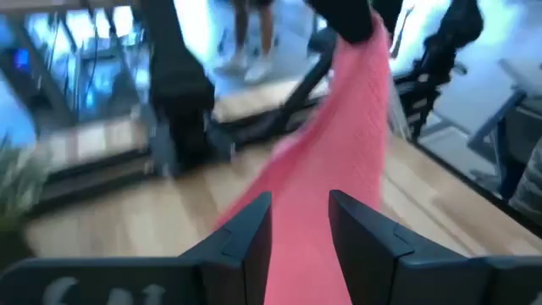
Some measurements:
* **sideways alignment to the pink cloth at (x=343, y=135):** Right: 3cm
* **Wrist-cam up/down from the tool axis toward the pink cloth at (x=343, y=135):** Up
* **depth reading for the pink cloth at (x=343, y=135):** 15cm
